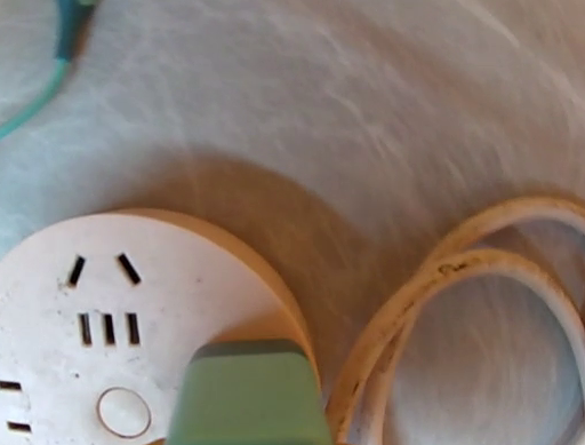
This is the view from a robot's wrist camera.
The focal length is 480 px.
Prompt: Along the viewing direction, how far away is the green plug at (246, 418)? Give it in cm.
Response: In camera coordinates, the green plug at (246, 418) has a depth of 7.0 cm.

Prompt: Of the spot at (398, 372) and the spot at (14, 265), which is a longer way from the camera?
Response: Of the spot at (398, 372) and the spot at (14, 265), the one with the larger depth is the spot at (398, 372).

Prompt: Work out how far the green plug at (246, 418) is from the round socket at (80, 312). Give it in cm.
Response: Taking depth into account, the green plug at (246, 418) and the round socket at (80, 312) are 5.7 cm apart.

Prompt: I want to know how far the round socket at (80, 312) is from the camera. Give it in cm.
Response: The distance from the camera to the round socket at (80, 312) is 10.6 cm.

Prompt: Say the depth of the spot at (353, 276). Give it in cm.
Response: The depth of the spot at (353, 276) is 13.8 cm.

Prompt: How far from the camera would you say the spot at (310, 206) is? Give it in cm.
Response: Seen from the camera, the spot at (310, 206) lies at a depth of 13.7 cm.

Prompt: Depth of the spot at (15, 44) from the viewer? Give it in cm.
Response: The spot at (15, 44) appears at a camera distance of 13.1 cm.

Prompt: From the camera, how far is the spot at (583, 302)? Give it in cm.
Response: The spot at (583, 302) has a depth from the camera of 14.2 cm.

